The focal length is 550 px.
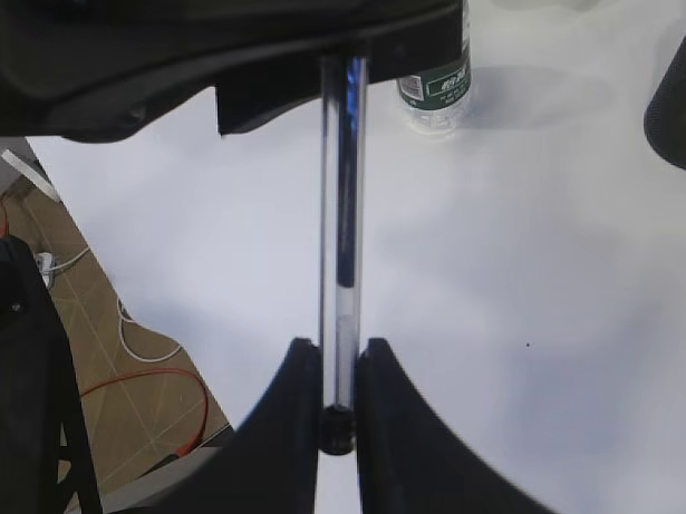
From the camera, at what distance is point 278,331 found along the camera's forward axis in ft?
1.457

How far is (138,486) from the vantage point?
824 mm

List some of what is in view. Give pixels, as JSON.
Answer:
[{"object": "pen", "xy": [341, 216]}]

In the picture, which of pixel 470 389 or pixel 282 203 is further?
pixel 282 203

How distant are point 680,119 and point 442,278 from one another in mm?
197

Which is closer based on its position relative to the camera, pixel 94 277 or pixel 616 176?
pixel 616 176

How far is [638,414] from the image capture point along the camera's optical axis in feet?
1.200

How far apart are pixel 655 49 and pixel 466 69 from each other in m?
0.165

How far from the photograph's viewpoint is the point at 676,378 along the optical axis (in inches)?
14.47

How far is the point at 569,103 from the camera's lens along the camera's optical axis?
45.1 cm

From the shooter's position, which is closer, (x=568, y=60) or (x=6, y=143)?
(x=568, y=60)

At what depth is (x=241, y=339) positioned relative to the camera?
45.0 cm

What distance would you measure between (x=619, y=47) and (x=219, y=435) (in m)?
0.889

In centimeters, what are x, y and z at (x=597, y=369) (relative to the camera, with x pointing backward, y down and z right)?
(-38.0, 7.7, 17.4)

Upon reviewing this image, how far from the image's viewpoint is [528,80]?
0.467m

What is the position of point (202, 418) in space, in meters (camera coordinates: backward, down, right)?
(-1.215, 0.353, -0.308)

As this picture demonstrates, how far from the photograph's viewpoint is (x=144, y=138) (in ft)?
1.802

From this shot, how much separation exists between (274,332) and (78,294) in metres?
1.162
